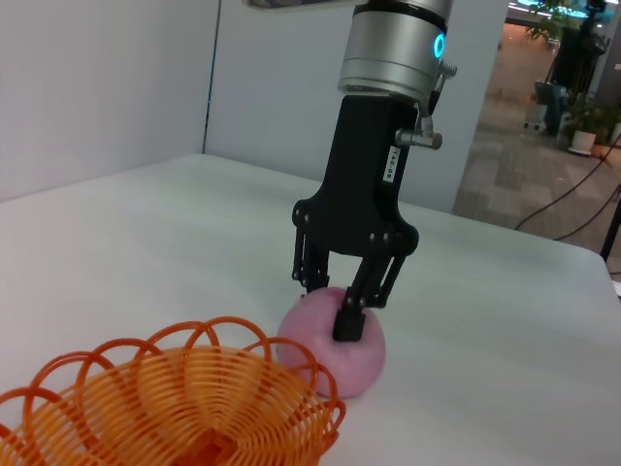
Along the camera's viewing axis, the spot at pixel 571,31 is 415 centimeters out.
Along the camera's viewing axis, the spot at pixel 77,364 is 33 centimeters out.
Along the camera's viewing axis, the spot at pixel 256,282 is 48 centimeters out.
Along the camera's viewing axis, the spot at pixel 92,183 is 65 centimeters out.
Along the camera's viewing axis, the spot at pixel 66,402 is 25 centimeters out.
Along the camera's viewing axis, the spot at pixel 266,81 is 84 centimeters out.
